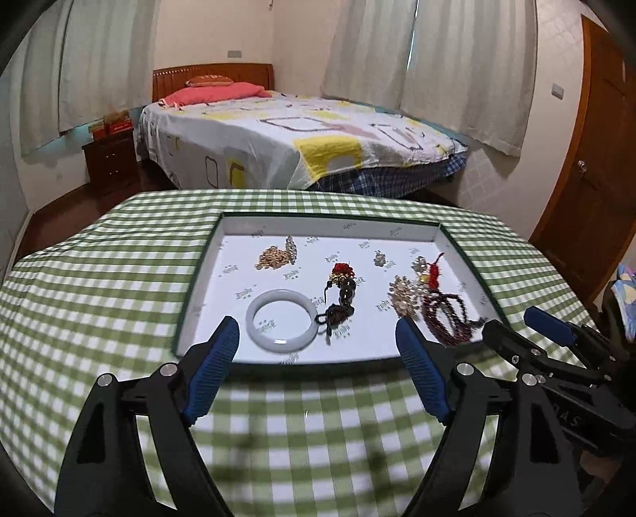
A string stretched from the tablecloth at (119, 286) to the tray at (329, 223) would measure 12 inches.
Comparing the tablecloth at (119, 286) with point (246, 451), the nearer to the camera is point (246, 451).
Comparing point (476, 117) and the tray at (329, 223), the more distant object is point (476, 117).
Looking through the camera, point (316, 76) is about 75 inches away.
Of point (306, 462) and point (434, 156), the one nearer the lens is point (306, 462).
